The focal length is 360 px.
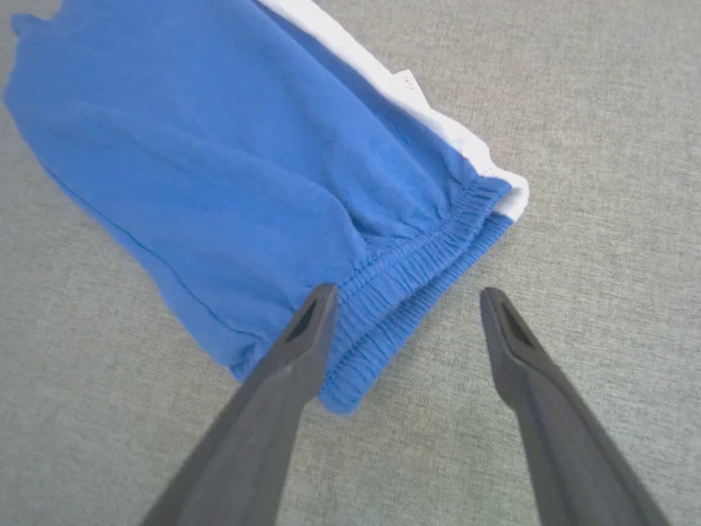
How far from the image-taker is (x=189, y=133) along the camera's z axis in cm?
17.8

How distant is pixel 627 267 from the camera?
5.32 inches

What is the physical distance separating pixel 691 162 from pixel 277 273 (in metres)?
0.18

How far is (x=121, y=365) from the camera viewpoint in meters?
0.18

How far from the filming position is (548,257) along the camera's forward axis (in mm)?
143

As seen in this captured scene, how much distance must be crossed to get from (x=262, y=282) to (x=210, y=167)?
6.1cm

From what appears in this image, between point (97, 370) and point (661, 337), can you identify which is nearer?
point (661, 337)

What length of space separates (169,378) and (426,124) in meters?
0.16

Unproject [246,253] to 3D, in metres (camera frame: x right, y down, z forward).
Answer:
(-0.040, -0.004, 0.148)

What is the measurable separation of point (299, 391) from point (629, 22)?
0.789 feet

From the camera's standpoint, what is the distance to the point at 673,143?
5.72 inches

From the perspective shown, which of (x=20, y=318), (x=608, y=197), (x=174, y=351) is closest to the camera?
(x=608, y=197)

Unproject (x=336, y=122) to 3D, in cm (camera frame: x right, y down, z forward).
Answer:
(-0.6, -6.1, 15.8)

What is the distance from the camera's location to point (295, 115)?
0.557 feet

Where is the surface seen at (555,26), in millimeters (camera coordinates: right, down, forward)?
(109, -126, 178)

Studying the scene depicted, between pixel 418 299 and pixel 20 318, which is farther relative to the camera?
pixel 20 318

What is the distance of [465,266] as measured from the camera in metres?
0.14

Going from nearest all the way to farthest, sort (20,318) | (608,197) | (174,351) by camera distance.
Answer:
(608,197) < (174,351) < (20,318)

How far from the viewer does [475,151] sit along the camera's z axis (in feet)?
0.48

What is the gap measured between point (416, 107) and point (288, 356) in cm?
12.7

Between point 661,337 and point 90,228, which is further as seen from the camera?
point 90,228

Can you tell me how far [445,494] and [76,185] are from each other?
211 mm

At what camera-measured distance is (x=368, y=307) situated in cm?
12.6
